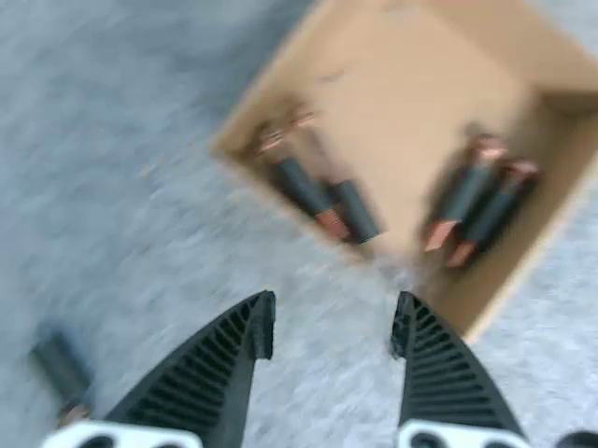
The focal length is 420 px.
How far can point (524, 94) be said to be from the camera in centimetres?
25.3

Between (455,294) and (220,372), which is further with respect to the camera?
(455,294)

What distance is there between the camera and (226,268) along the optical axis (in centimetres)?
24.3

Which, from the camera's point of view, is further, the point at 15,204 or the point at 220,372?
the point at 15,204

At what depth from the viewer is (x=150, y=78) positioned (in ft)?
0.80

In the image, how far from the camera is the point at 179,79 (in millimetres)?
243

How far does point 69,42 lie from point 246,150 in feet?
0.39

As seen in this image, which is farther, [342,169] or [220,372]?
[342,169]

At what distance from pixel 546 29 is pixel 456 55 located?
52 millimetres

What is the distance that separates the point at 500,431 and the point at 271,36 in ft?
0.76

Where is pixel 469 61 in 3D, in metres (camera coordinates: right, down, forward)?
(0.095, -0.097, 0.252)

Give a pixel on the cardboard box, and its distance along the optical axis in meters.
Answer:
(523, 253), 0.206 meters

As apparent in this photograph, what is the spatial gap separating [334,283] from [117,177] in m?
0.14

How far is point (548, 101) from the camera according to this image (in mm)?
253

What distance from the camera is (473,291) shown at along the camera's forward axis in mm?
222

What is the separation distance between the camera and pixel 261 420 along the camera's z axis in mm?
243

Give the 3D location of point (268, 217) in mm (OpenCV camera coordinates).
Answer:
(-24, -4, 245)

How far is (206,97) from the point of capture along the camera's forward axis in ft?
0.80
